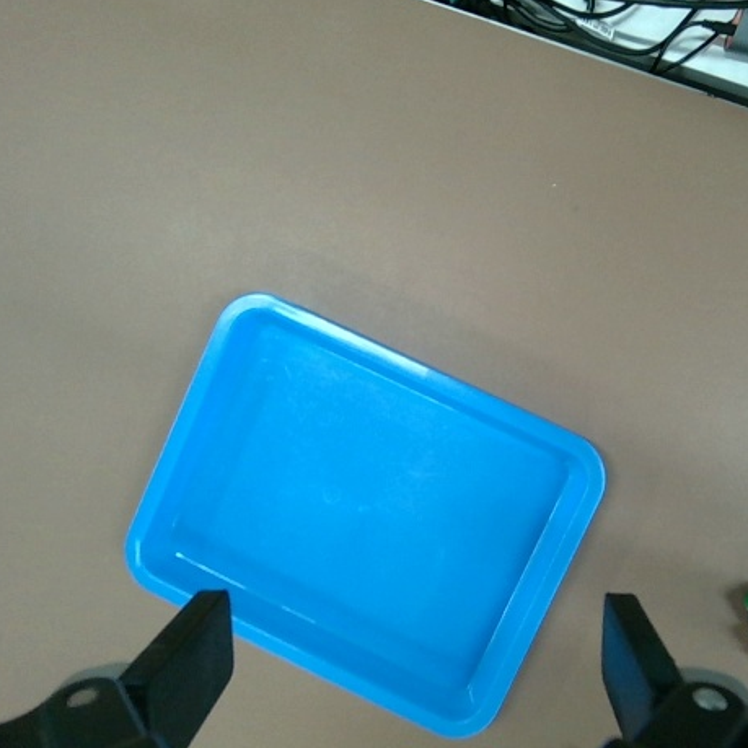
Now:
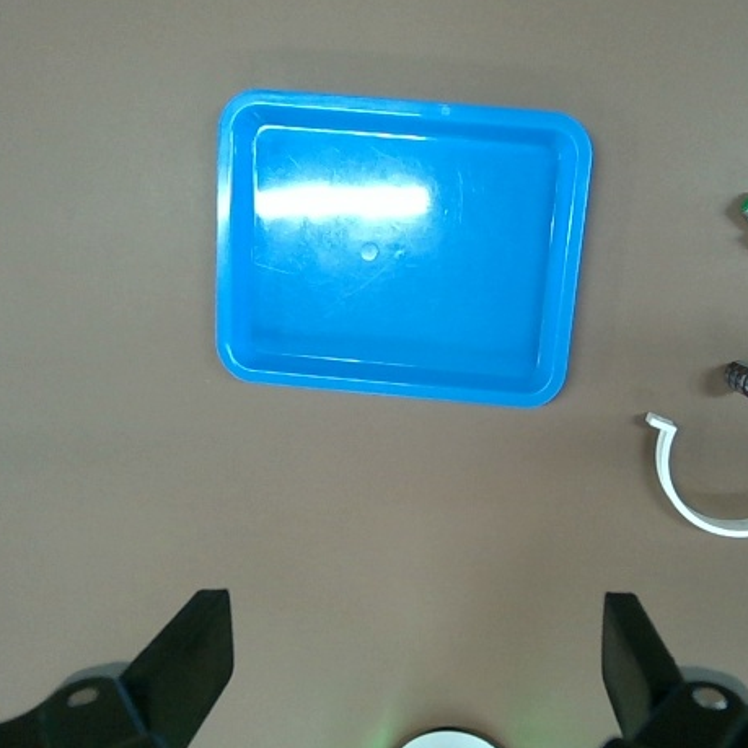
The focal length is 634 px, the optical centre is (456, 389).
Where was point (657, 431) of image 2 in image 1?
out of view
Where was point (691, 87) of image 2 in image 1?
[730, 453]
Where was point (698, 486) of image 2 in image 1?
out of view
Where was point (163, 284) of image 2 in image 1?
[100, 442]
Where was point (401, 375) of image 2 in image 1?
[315, 642]
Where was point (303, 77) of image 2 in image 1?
[330, 294]
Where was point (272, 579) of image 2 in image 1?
out of view
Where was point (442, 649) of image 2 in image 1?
out of view
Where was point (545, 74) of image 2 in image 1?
[581, 384]
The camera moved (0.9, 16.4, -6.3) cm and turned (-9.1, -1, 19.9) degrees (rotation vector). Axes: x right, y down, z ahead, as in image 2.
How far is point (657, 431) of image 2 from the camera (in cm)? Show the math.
Match in image 1: out of view, so can't triangulate
Depth by eye ≈ 62.6 cm
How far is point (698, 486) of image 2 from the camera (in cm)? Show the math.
Match in image 1: out of view, so can't triangulate
Depth by eye ≈ 63.7 cm
